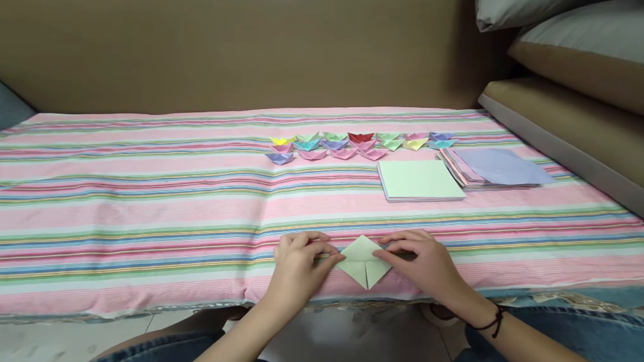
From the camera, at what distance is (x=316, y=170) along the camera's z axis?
17.77 inches

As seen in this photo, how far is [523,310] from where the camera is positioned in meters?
0.269

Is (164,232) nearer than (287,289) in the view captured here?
No

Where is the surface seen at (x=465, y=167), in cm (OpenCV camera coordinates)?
(28.8, -3.7, 38.6)

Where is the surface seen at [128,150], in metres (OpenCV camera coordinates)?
(-0.473, -0.097, 0.544)

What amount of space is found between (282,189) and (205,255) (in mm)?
189

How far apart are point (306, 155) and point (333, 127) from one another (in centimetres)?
18.6

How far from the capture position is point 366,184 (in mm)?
406

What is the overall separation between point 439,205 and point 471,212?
5.6 cm

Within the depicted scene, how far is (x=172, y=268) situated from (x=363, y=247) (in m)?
0.276

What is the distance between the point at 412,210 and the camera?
343 mm

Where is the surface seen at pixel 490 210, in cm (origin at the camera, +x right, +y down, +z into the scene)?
(29.9, 6.9, 33.4)

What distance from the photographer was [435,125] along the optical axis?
584 millimetres

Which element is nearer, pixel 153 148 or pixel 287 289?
pixel 287 289

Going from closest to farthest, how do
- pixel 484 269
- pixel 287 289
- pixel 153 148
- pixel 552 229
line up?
pixel 287 289 → pixel 484 269 → pixel 552 229 → pixel 153 148

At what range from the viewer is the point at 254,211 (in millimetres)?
374

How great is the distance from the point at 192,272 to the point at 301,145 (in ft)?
1.271

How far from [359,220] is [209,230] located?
0.248 metres

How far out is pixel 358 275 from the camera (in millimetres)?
266

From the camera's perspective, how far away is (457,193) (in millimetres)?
355

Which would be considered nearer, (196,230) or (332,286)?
(332,286)

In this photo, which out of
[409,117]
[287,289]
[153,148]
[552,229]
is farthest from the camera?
[409,117]

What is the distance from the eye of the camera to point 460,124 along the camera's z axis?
0.592m
